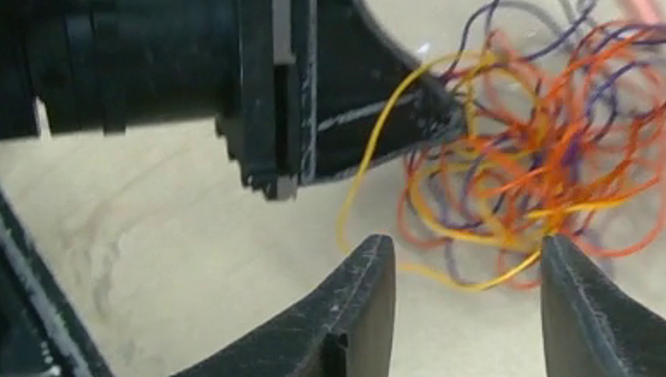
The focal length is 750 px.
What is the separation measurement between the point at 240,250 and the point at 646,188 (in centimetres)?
19.8

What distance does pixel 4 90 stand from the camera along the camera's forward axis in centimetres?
22.7

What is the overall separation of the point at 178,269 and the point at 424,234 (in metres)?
0.135

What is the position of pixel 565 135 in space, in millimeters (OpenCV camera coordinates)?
(99, -23, 307)

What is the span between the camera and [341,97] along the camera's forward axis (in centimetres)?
27.2

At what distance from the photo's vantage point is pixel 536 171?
12.16 inches

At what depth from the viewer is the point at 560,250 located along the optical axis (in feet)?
0.422

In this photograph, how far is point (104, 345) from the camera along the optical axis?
412 mm

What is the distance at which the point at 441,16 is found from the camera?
36.2 cm

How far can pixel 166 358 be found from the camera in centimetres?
39.0

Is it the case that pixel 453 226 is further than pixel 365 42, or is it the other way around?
pixel 453 226

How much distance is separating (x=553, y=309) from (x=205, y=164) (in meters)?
0.307

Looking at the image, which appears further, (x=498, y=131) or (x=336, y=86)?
(x=498, y=131)

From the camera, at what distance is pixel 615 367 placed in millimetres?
78

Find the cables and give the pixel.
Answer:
(539, 136)

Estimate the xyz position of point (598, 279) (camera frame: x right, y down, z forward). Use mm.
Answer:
(41, 14, 110)

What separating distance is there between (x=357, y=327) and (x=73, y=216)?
0.375 metres

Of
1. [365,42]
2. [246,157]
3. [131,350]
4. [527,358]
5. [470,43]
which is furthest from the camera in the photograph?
[131,350]
